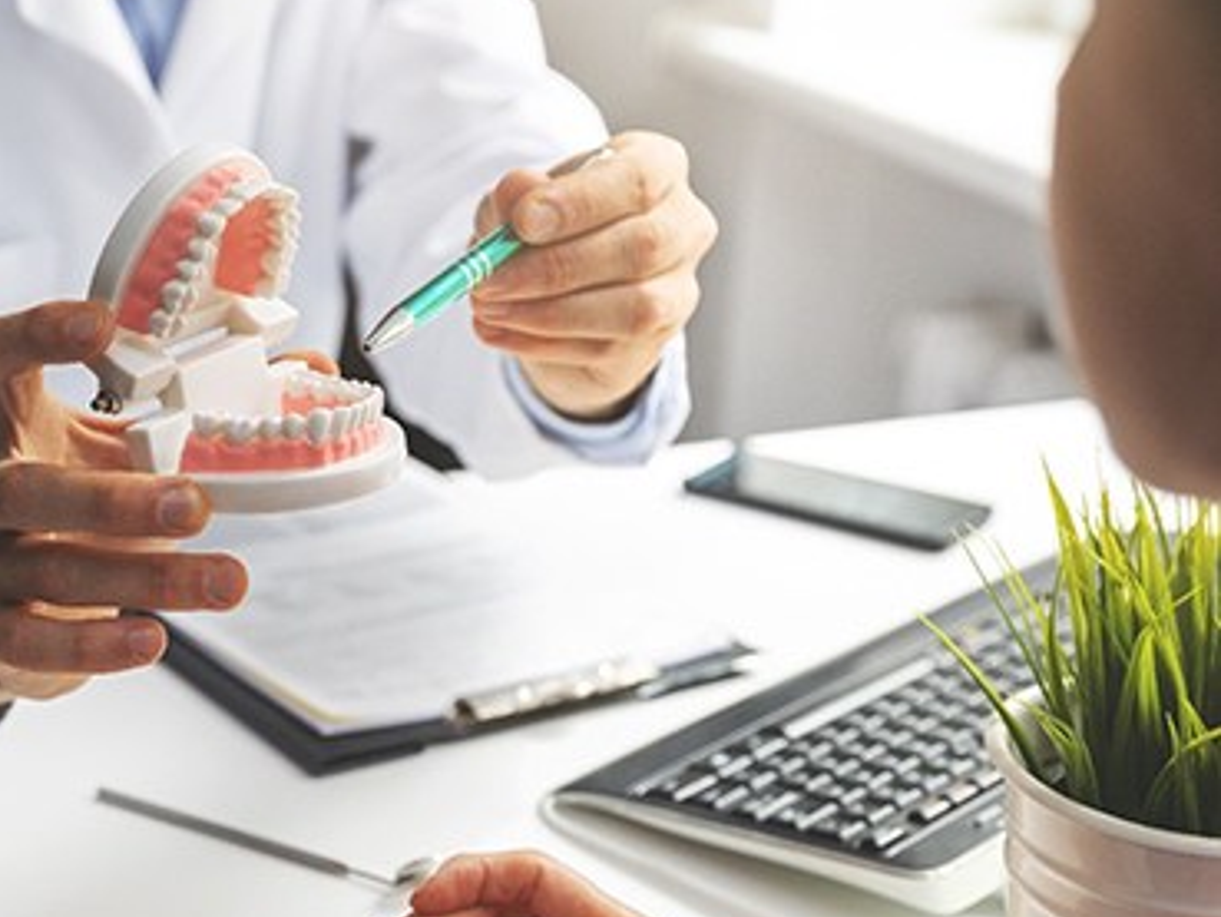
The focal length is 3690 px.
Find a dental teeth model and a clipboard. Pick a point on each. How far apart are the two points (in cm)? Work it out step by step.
Dental teeth model: pixel (223, 345), depth ≈ 104.8 cm
Clipboard: pixel (448, 620), depth ≈ 129.4 cm
Gap in the image plane ≈ 10.7 cm
Depth gap = 129.4 − 104.8 = 24.6 cm
Straight-line distance = √(gap in the image plane² + depth gap²) = √(10.7² + 24.6²) = 26.8 cm
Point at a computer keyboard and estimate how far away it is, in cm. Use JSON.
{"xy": [848, 769], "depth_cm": 116.0}
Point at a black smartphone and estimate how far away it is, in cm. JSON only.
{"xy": [838, 501], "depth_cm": 143.3}
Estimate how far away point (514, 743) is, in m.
1.220
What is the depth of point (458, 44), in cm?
153.4
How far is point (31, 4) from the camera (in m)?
1.411
